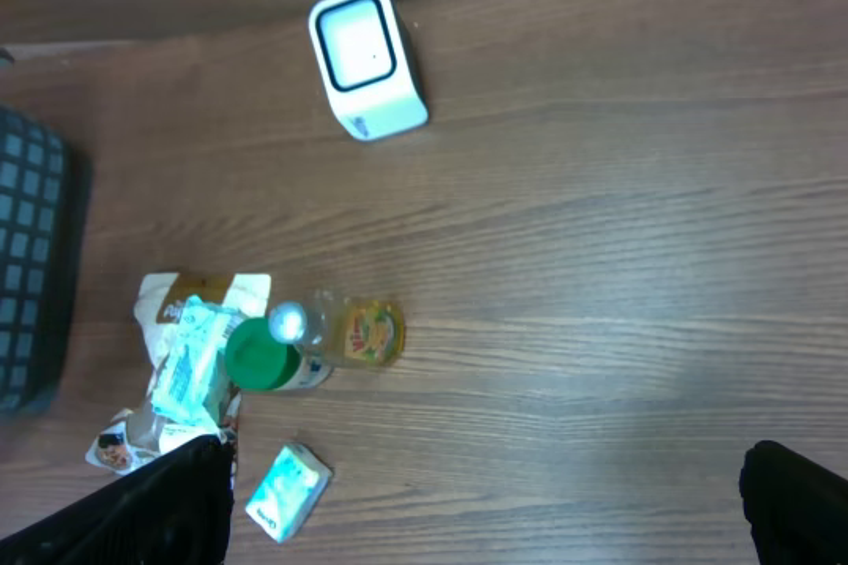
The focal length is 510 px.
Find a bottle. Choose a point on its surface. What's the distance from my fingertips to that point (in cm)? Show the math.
Where the fingertips would meet: pixel (498, 466), depth ≈ 9.5 cm
Bottle: pixel (349, 329), depth ≈ 41.4 cm
Ahead = object depth - fingertip depth = 41.4 - 9.5 = 31.9 cm
Right of the fingertips ≈ -12.2 cm
Down from the fingertips ≈ 0.6 cm
Total distance = √(ahead² + right² + down²) = √(31.9² + (-12.2)² + 0.6²) = 34.2 cm
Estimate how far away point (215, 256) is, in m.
0.59
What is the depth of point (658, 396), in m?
0.45
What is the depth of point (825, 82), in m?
0.46
